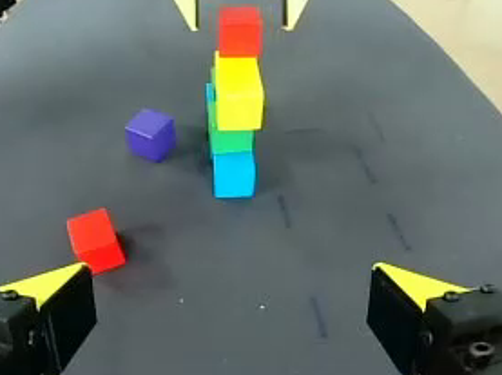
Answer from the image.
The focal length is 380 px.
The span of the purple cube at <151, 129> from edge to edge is 4.2 cm.
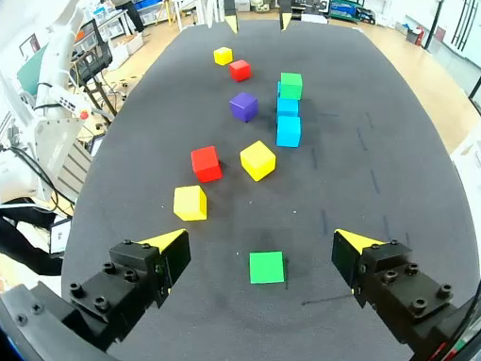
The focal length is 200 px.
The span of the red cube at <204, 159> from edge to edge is 3.2 cm.
